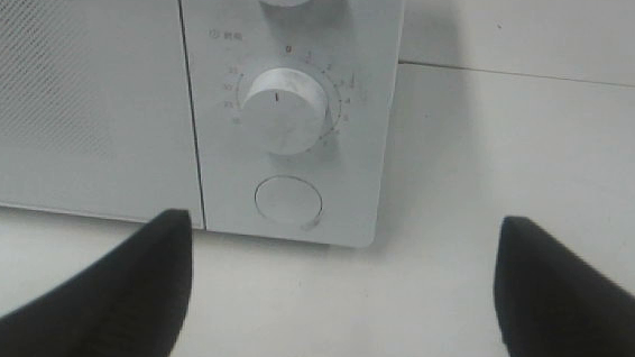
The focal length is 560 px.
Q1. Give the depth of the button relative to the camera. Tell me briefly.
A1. Close to 294 millimeters.

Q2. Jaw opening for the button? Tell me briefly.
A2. Probably around 35 millimeters.

